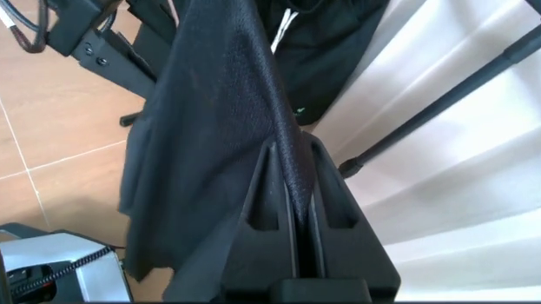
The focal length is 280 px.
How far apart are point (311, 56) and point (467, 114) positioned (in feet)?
1.198

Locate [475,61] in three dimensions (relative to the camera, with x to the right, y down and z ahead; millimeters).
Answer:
(392, -174, 528)

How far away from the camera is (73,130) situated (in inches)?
43.19

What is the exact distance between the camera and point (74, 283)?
0.808 metres

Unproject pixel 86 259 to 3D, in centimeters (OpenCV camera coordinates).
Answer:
(-56.9, 33.1, 84.7)

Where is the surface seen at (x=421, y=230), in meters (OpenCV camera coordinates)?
(0.389, 0.202, 0.713)

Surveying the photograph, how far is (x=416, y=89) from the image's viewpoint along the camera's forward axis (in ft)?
2.158

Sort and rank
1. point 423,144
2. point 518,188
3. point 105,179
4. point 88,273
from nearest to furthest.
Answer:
point 518,188 < point 423,144 < point 88,273 < point 105,179

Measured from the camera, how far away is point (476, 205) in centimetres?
59.6

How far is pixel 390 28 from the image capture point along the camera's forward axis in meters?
0.616

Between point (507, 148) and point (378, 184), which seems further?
point (378, 184)

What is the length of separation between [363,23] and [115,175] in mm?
1012

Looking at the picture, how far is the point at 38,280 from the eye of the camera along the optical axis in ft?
2.465

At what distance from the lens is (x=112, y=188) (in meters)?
1.059

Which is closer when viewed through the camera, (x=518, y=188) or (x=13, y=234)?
(x=518, y=188)

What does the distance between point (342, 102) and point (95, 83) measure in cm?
110.2

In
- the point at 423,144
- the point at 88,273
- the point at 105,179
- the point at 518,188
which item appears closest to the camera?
the point at 518,188

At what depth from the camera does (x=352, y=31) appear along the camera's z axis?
0.637m

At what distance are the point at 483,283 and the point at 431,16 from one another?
605 mm

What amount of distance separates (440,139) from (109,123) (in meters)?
1.208

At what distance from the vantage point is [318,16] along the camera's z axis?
59.8 centimetres

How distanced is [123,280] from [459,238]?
0.940 metres

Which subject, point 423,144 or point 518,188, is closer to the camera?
point 518,188
